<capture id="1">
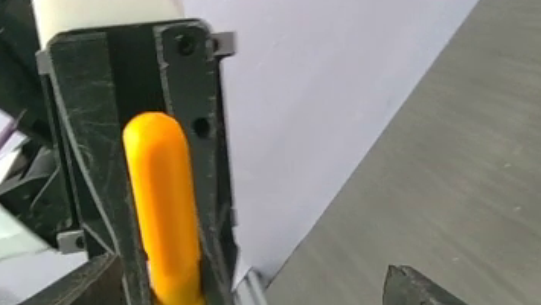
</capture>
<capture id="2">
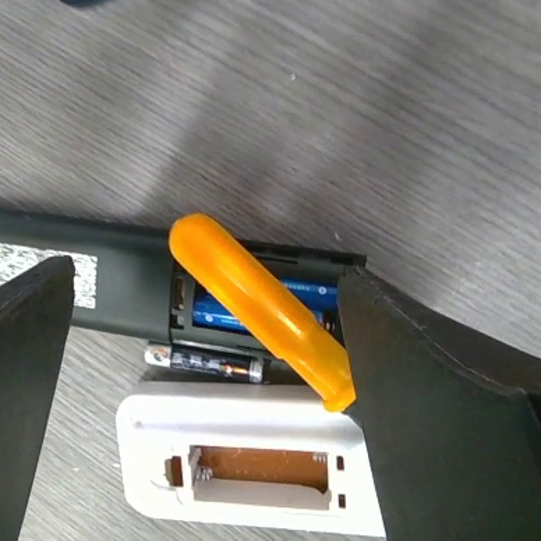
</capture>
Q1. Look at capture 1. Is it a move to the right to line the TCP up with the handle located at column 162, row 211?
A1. Nope

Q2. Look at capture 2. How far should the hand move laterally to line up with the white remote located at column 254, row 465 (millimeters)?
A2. 17 to the right

